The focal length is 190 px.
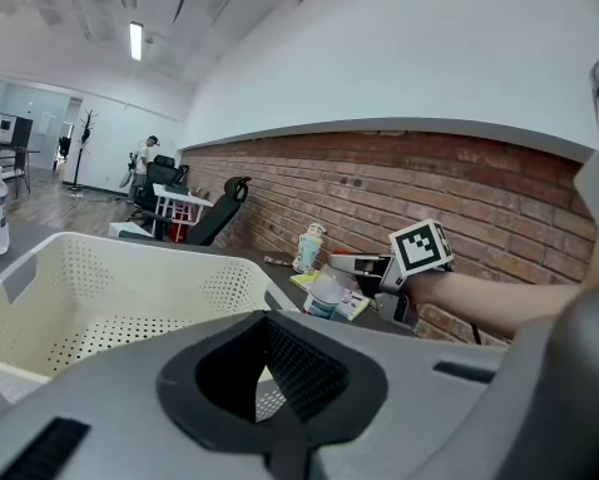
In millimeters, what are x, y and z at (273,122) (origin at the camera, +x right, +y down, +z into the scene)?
(-136, -722, 1025)

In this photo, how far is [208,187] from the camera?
6.626 ft

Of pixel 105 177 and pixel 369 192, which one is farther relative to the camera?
pixel 105 177

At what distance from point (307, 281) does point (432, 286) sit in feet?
1.711

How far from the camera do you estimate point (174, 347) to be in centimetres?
5.9

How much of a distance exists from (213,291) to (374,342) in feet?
1.144

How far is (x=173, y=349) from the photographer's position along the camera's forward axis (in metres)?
0.059

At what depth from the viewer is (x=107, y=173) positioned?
2.684 metres

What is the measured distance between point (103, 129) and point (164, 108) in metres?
1.501

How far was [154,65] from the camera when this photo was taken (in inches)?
93.58

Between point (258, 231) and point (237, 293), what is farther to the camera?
point (258, 231)

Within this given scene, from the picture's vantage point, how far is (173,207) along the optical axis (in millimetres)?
1589

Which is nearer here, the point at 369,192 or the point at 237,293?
the point at 237,293

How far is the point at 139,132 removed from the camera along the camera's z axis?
9.359ft

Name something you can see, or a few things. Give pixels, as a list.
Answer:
- basket (46,302)

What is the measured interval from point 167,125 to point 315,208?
454.8cm

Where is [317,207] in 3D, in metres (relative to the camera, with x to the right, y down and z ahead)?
(0.093, -0.161, 0.948)

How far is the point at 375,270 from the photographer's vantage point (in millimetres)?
306
